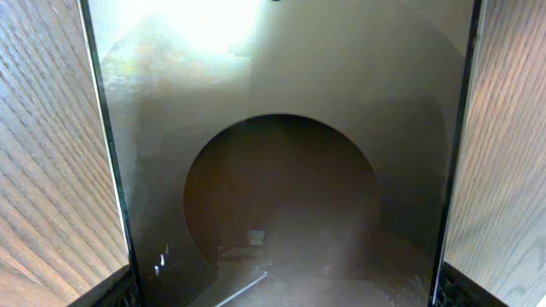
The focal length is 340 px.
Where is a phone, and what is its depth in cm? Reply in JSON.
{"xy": [283, 78], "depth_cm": 7.1}
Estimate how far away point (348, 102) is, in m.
0.072
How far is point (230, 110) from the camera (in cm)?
7.4
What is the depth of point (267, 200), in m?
0.081
